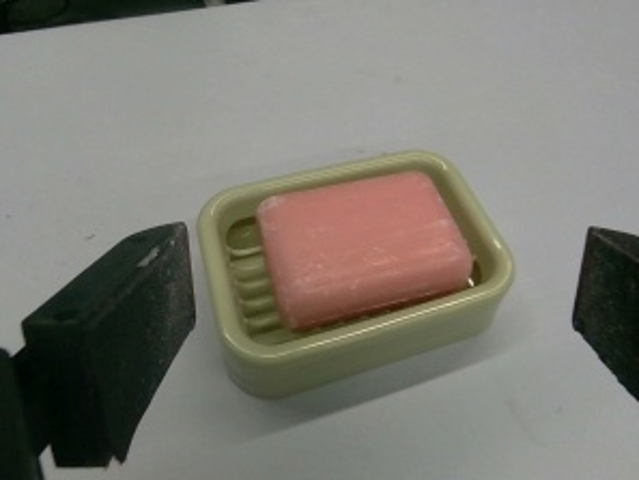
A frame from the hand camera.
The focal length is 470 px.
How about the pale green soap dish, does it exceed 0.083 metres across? Yes.
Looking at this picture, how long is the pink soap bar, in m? 0.074 metres.
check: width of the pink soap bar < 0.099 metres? Yes.
